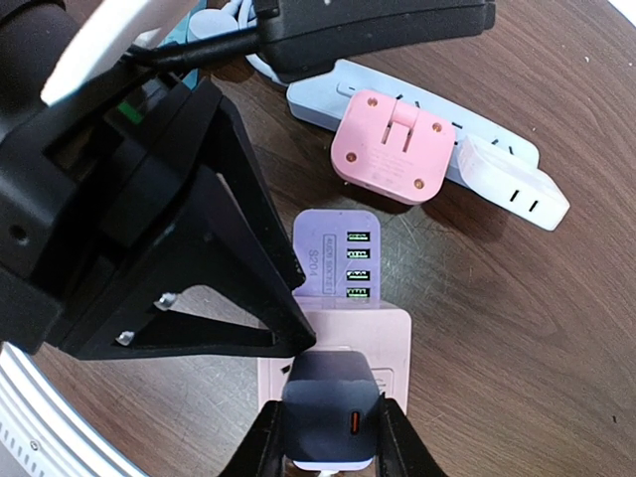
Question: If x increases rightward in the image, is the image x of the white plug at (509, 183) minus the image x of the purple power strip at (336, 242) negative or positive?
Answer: Positive.

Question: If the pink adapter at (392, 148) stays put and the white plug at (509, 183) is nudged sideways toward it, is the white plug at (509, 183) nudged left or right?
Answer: Left.

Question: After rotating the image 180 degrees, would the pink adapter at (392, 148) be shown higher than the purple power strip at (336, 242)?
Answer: No.

